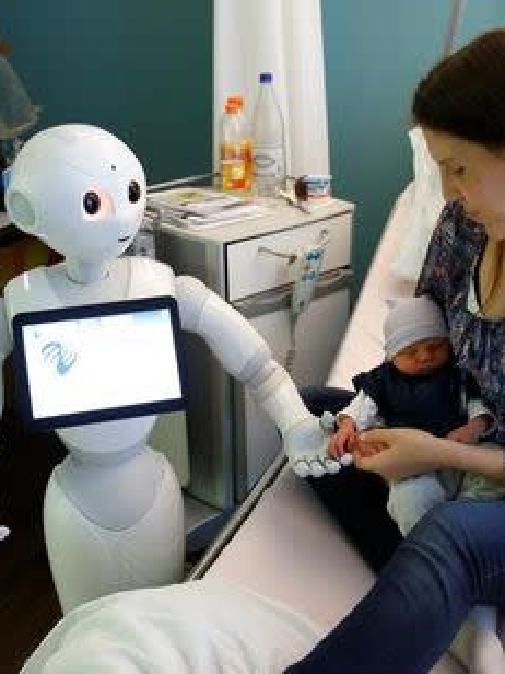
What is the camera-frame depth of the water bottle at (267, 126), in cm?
204.3
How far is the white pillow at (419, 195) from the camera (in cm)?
187.5
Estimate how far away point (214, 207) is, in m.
1.845
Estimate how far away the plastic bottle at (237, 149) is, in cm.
201.2
